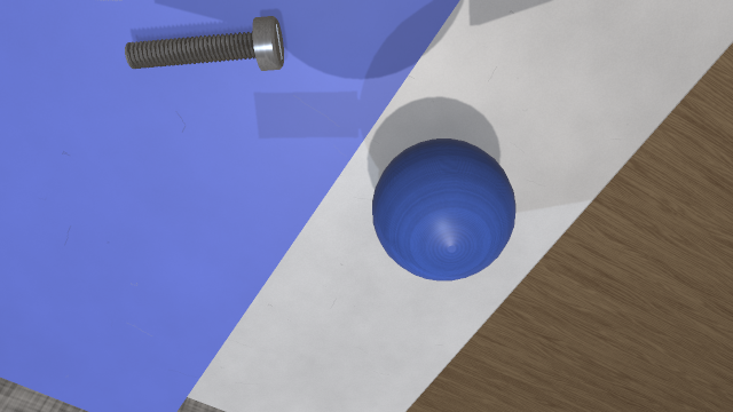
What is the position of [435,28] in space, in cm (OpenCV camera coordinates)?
(3.1, -8.1, 24.8)

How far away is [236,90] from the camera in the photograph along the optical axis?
263 mm

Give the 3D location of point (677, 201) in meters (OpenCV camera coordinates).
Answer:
(0.754, -0.010, 1.328)

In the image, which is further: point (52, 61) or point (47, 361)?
point (47, 361)

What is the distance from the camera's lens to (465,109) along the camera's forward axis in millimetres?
269

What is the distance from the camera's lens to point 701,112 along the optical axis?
1.218 meters

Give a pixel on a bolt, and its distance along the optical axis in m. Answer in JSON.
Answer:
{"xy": [213, 48], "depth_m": 0.237}

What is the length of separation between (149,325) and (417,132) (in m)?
0.203

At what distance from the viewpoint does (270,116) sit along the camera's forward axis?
0.269 metres

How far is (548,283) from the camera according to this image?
1450 mm

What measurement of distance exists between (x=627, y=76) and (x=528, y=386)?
5.064 ft

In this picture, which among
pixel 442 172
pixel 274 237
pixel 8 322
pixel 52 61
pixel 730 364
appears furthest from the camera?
pixel 730 364

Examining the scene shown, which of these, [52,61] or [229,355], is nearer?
[52,61]

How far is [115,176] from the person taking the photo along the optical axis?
28.6cm

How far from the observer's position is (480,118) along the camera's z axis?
271mm

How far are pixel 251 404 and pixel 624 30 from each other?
315mm

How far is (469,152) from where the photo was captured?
238 millimetres

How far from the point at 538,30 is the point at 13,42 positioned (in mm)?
242

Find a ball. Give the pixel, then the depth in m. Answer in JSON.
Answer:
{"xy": [443, 210], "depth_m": 0.225}
